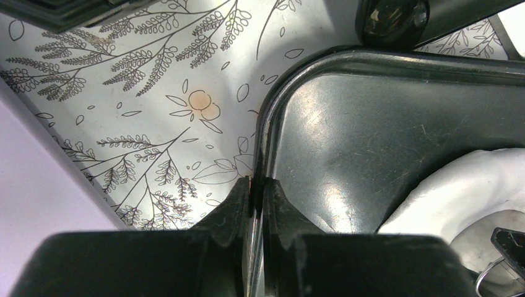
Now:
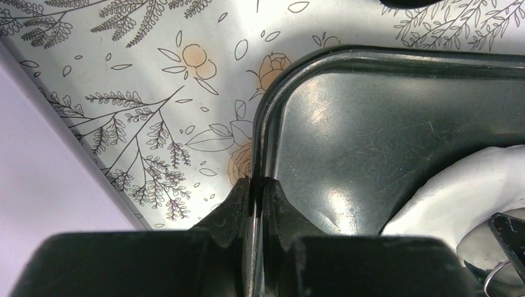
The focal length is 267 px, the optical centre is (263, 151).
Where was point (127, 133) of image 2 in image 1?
[136, 172]
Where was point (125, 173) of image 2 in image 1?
[135, 208]
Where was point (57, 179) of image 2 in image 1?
[68, 219]
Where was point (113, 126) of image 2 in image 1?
[123, 166]
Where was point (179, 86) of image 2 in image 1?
[185, 127]
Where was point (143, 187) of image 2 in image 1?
[152, 220]
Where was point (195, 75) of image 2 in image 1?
[201, 117]
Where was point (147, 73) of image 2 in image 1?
[155, 117]
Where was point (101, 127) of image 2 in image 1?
[112, 168]
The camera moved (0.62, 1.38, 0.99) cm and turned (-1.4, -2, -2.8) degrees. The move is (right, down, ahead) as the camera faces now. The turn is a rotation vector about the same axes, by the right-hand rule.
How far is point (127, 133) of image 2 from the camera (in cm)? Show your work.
Same point in image 1: (136, 172)
Lens distortion: small
Corrected for the turn = (136, 172) rotated by (1.4, 2, 2.8) degrees = (147, 159)
Disparity in y = 159 − 133 = 26 px
Pixels from centre = 159 − 151 = 8 px
Depth = (focal length × move down − pixels from centre × move ahead) / disparity = (267 × 1.38 − 8 × 0.99) / 26 = (368.46 − 7.92) / 26 = 360.54 / 26 = 13.9 cm
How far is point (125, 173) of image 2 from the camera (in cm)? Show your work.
Same point in image 1: (135, 208)
Lens distortion: small
Corrected for the turn = (135, 208) rotated by (1.4, 2, 2.8) degrees = (144, 194)
Disparity in y = 194 − 173 = 21 px
Pixels from centre = 194 − 151 = 43 px
Depth = (focal length × move down − pixels from centre × move ahead) / disparity = (267 × 1.38 − 43 × 0.99) / 21 = (368.46 − 42.57) / 21 = 325.89 / 21 = 15.5 cm
